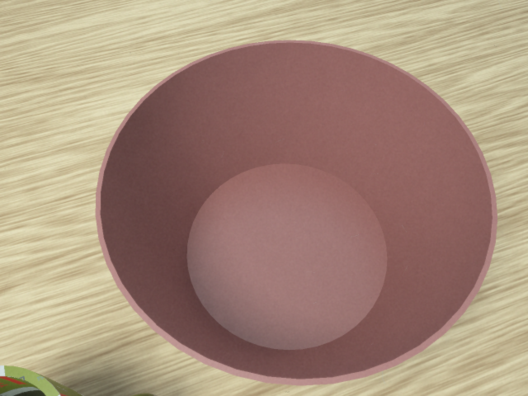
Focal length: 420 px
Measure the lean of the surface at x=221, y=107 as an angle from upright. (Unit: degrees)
around 15°

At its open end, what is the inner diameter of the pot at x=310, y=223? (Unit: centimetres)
around 21 cm

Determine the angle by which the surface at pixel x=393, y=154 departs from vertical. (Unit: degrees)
around 17°

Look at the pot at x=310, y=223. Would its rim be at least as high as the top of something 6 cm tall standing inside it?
yes

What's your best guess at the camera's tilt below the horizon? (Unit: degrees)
around 60°

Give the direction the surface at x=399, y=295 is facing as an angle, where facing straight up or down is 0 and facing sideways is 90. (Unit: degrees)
around 69°

